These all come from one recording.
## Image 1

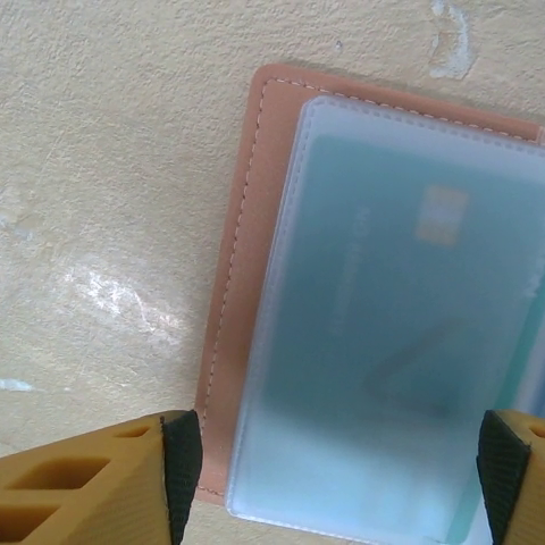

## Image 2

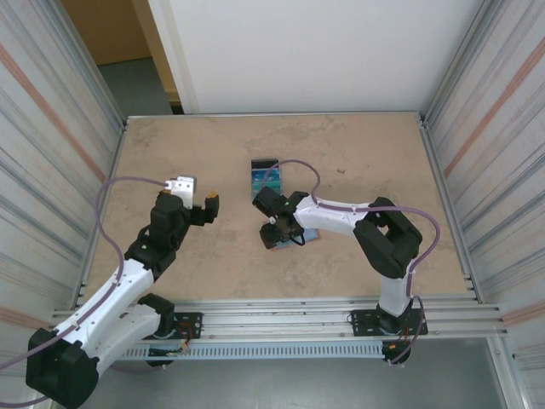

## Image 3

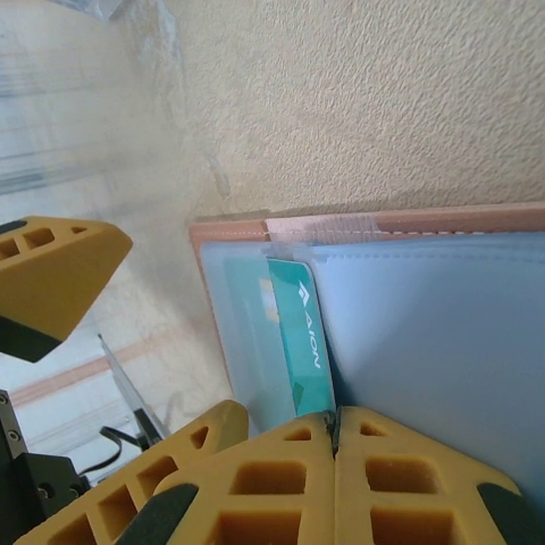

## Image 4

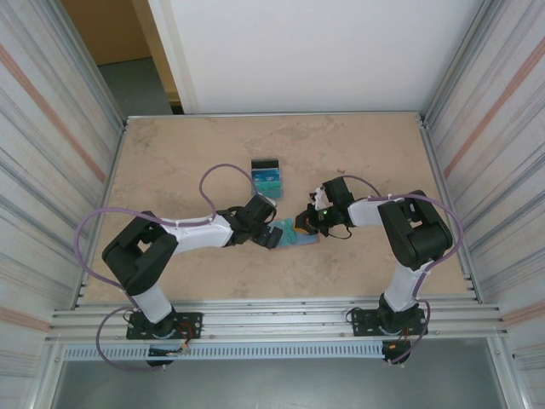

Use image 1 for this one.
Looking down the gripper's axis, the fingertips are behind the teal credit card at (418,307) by 12mm.
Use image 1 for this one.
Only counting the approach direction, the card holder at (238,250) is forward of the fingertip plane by 22mm.
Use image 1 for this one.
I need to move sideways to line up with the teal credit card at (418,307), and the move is 16mm right.
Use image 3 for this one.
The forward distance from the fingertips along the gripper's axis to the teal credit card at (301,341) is 16mm.
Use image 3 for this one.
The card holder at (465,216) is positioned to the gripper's right.
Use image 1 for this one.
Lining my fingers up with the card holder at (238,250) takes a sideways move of 22mm left.
